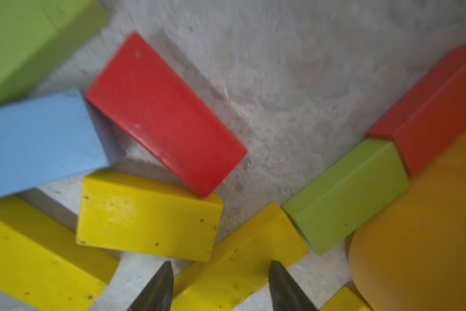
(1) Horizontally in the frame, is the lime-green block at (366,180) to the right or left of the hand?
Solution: right
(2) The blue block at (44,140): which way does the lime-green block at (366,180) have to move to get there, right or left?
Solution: left
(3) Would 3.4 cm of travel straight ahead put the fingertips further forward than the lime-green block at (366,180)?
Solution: Yep
